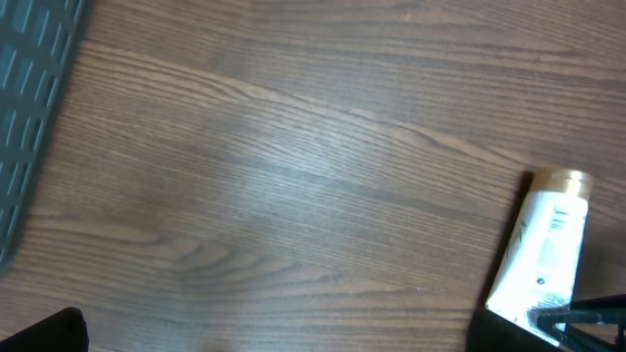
Query: Would the gripper have to move left or right to meet the tube?
Result: right
Query: what's the forward distance to the tube from the fingertips along the approach axis
Measure in centimeters.
Result: 20.6
